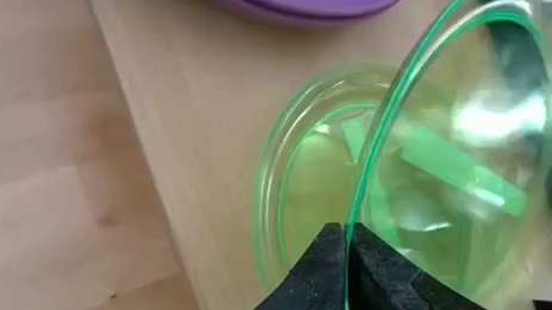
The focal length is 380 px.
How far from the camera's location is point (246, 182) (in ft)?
0.531

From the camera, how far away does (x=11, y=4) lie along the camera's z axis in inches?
10.52

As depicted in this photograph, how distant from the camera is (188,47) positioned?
0.161m

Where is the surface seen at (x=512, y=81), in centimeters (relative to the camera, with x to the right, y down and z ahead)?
(9.4, -3.0, 14.6)

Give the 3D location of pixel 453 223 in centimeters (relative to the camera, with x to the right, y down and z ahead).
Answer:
(6.8, 2.6, 14.1)

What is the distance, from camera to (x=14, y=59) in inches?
10.28

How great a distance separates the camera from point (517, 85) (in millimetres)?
148

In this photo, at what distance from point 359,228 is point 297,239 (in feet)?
0.246

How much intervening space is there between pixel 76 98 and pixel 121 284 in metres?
0.129

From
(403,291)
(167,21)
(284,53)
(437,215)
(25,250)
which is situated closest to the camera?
(403,291)

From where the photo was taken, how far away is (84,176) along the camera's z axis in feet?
0.869

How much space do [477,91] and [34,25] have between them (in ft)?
0.904

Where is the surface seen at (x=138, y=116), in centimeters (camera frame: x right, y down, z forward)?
(-5.0, -1.4, 14.7)

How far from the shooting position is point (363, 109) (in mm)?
192

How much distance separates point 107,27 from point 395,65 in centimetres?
14.0

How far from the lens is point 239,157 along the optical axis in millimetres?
162

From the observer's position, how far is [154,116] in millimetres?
150

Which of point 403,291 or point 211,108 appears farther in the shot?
point 211,108

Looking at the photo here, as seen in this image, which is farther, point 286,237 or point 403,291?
point 286,237

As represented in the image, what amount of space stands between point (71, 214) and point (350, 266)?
0.229 m

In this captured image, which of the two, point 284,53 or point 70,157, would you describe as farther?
point 70,157

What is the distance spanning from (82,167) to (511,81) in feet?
0.835

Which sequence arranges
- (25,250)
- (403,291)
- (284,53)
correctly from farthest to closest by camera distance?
(25,250), (284,53), (403,291)
